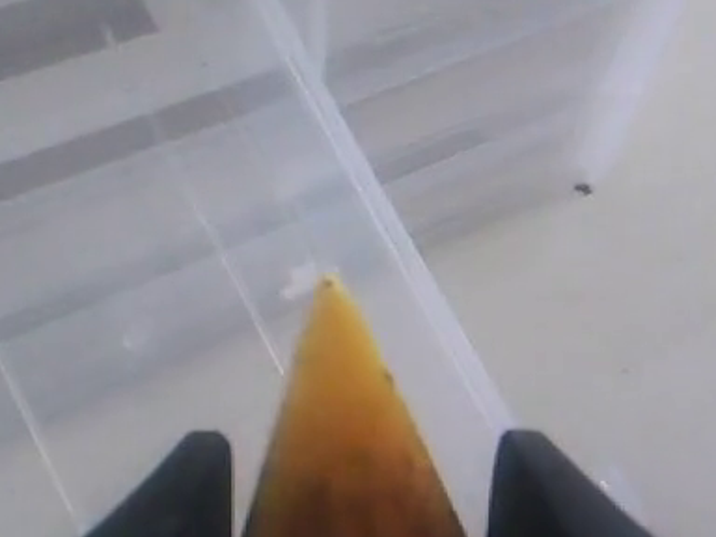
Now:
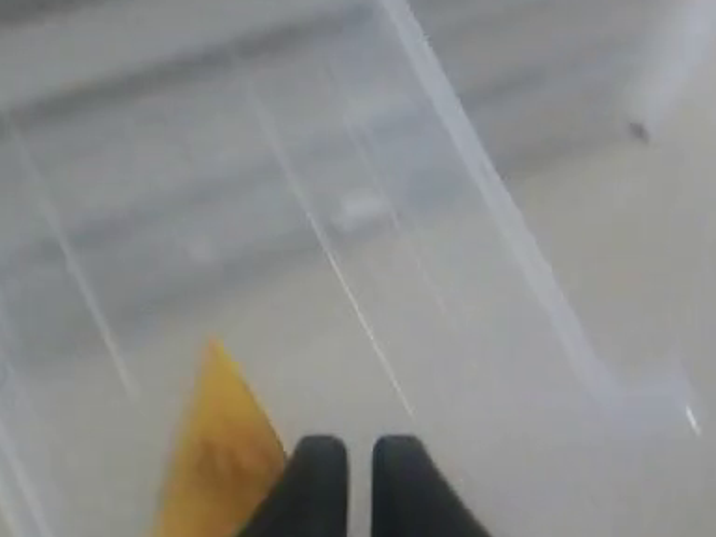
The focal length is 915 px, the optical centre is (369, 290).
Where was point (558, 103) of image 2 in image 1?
[498, 160]
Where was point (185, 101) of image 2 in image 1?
[109, 179]
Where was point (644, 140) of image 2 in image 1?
[588, 193]
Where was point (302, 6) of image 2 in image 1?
[224, 77]
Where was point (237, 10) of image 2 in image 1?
[156, 84]
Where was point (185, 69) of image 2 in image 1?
[106, 147]
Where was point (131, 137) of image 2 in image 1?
[54, 218]
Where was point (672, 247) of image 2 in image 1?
[623, 297]
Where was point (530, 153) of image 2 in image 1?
[474, 211]
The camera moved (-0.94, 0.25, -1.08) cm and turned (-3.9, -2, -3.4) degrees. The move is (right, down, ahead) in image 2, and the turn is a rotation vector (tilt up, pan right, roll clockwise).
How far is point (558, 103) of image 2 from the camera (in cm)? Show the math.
In image 1: (498, 160)
Lens distortion: small
Without the rotation = (498, 160) rotated by (3.9, 2, 3.4) degrees = (542, 104)
Parallax in x = 542 − 558 = -16 px
Pixels from centre = 542 − 369 = 173 px
Depth = (focal length × move right − pixels from centre × move ahead) ÷ parallax = (915 × (-0.94) − 173 × (-1.08)) ÷ (-16) = (-860.1 − (-186.84)) ÷ (-16) = -673.26 ÷ (-16) = 42.1 cm
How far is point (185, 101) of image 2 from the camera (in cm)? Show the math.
In image 1: (109, 179)
Lens distortion: small
Without the rotation = (109, 179) rotated by (3.9, 2, 3.4) degrees = (149, 102)
Parallax in x = 149 − 185 = -36 px
Pixels from centre = 149 − 369 = -220 px
Depth = (focal length × move right − pixels from centre × move ahead) ÷ parallax = (915 × (-0.94) − (-220) × (-1.08)) ÷ (-36) = (-860.1 − 237.6) ÷ (-36) = -1097.7 ÷ (-36) = 30.5 cm
